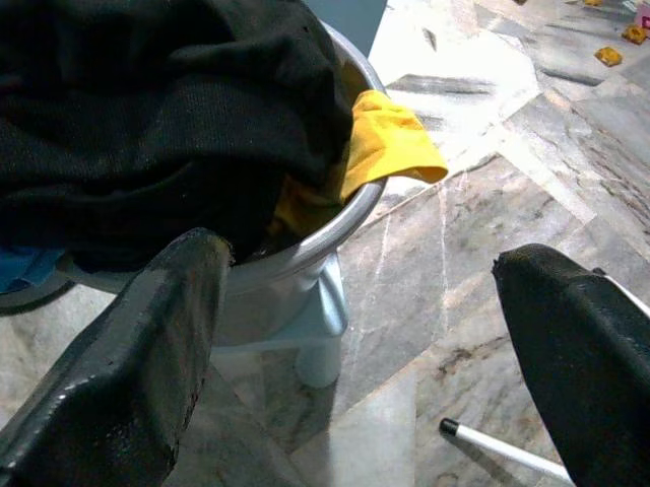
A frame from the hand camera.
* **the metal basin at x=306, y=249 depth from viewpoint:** 279 millimeters
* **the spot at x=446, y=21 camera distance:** 1434 millimeters
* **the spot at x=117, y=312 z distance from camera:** 65 millimeters
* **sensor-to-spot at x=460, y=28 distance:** 1425 millimeters
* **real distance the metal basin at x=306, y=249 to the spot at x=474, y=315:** 735 millimeters
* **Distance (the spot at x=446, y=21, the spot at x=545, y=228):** 846 millimeters
